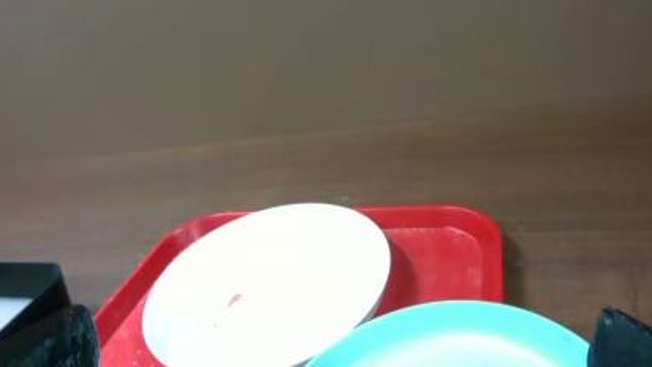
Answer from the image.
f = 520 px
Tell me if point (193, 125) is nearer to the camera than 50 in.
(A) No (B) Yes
B
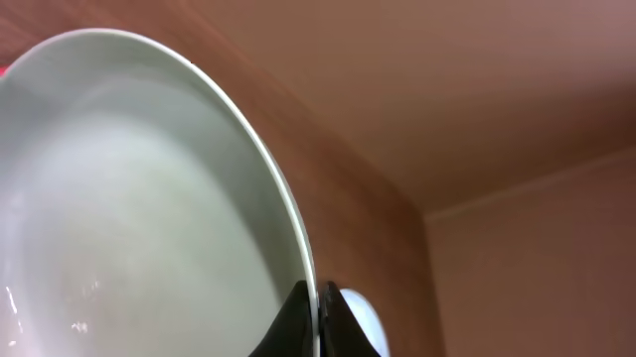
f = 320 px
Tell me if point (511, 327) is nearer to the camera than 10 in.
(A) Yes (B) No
B
